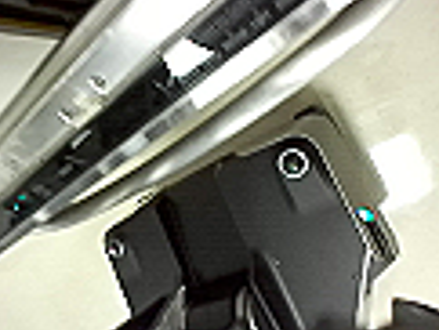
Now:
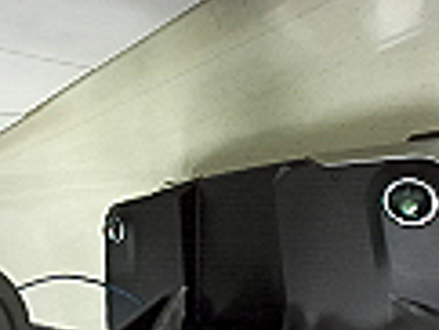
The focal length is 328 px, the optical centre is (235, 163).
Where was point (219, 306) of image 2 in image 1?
[209, 273]
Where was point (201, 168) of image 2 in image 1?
[163, 181]
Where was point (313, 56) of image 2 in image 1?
hidden
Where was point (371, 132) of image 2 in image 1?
[275, 115]
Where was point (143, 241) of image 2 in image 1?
[140, 248]
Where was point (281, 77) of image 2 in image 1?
hidden
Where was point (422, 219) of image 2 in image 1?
[303, 170]
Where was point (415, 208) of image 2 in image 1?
[297, 166]
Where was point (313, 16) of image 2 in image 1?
hidden
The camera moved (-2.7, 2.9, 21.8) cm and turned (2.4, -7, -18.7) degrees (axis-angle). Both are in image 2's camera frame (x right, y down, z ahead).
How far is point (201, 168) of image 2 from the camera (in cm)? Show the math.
Same point in image 1: (163, 181)
Lens distortion: small
Without the rotation = (163, 181) rotated by (-2.4, 7, 18.7) degrees = (199, 177)
Disparity in y = 177 − 168 = 9 px, too small to triangulate
Depth ≈ 89.7 cm
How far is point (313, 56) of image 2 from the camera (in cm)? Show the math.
Same point in image 1: hidden, so can't triangulate
Depth ≈ 71.2 cm
